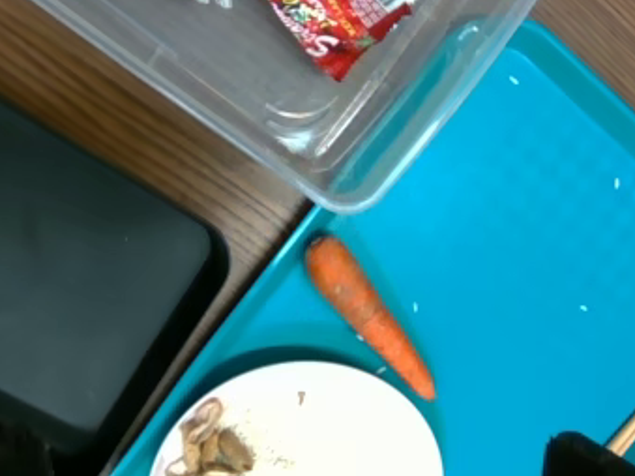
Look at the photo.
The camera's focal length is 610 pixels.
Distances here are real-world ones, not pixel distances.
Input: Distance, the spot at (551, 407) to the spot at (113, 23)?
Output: 14.5 inches.
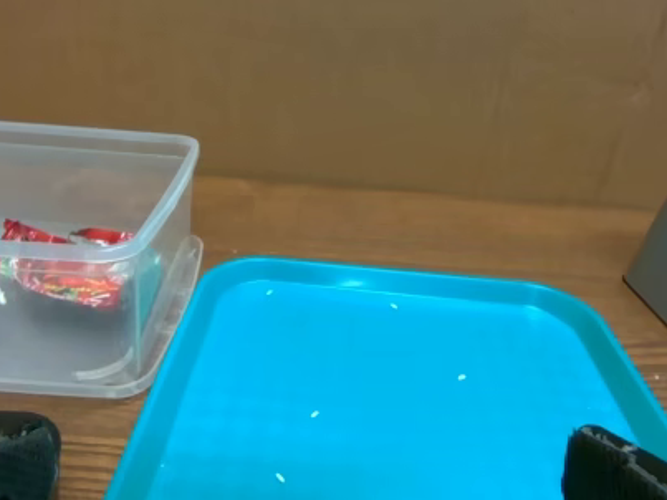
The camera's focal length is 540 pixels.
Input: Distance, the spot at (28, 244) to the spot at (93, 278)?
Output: 1.3 inches.
